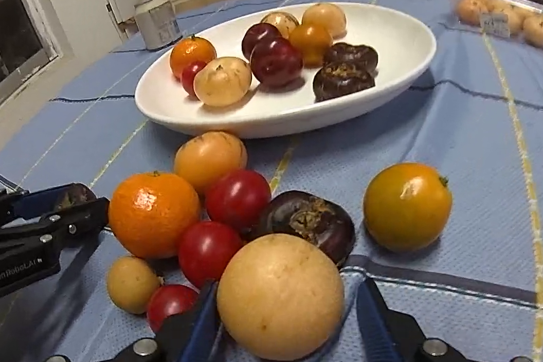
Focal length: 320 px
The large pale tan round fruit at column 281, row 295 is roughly 4.2cm across.
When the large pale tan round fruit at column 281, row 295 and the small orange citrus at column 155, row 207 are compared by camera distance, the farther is the small orange citrus.
